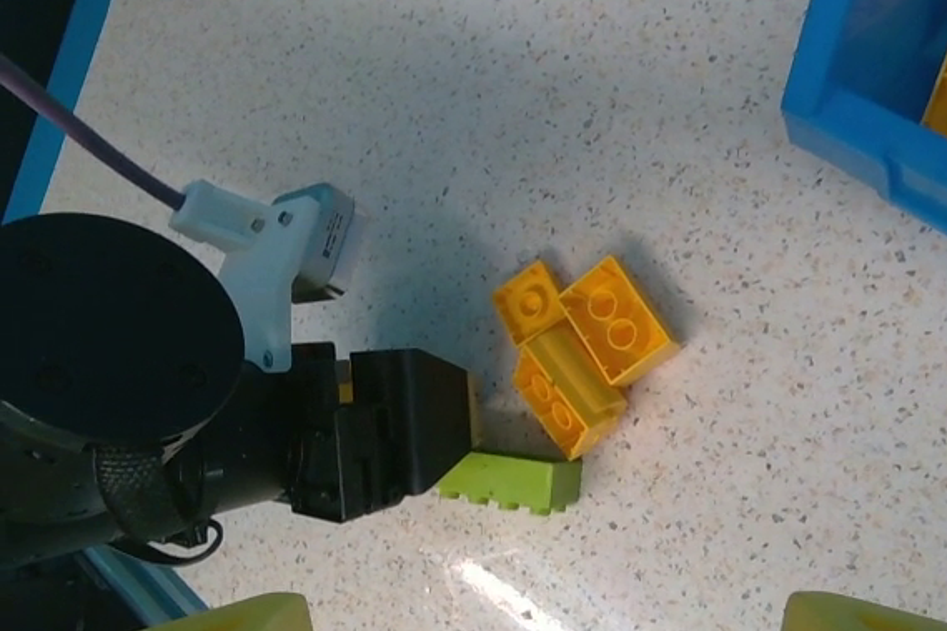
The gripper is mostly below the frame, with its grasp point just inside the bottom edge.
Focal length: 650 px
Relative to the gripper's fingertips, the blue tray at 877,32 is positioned 10.7 centimetres to the right, 8.1 centimetres up and 16.5 centimetres forward.
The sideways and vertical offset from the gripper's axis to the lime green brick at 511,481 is 1.2 centimetres to the left and 9.3 centimetres down.
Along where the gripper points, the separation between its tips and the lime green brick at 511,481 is 16.8 centimetres.
